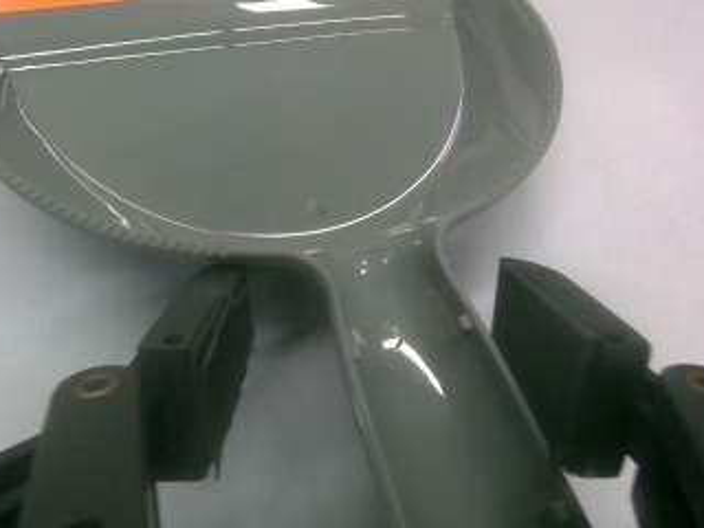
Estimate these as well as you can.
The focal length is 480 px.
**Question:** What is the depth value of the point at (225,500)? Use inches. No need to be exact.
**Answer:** 4 inches

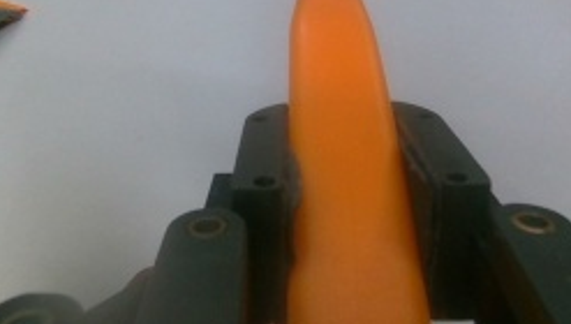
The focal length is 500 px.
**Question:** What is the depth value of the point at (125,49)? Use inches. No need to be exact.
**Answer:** 9 inches

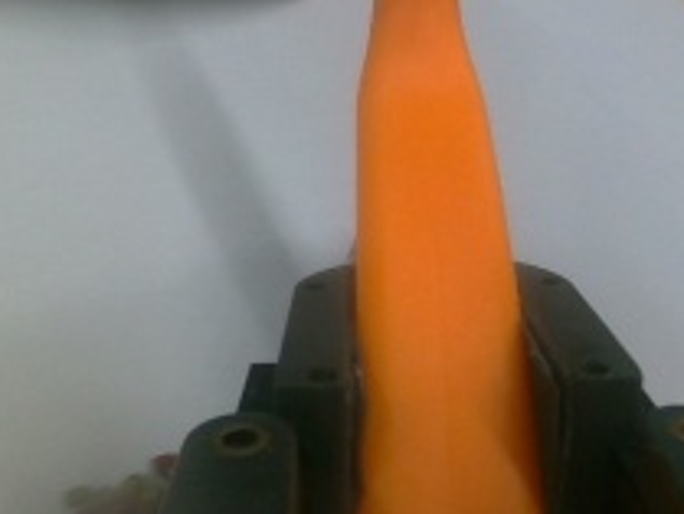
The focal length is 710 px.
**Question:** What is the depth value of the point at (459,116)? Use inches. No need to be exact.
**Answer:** 4 inches

